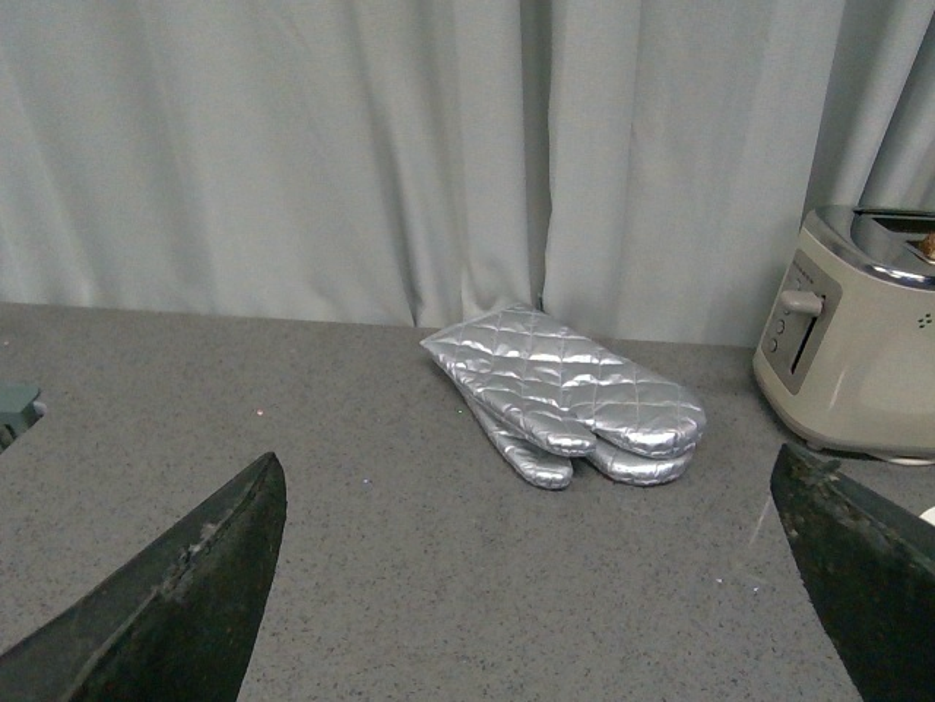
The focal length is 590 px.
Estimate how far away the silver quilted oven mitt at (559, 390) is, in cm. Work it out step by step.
Real size ≈ 26.9 cm
Opposite edges: (444, 329), (681, 456)
Size in the image = √((681 − 444)² + (456 − 329)²) = 269 px
Depth = focal length × real size ÷ size in the image = 590 × 26.9 ÷ 269 = 59.0 cm
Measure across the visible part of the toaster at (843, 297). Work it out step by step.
Real size ≈ 22.8 cm
Opposite edges: (843, 206), (843, 449)
Size in the image = 449 − 206 = 243 px
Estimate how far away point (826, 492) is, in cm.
8.4
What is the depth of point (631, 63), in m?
0.52
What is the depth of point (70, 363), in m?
0.62
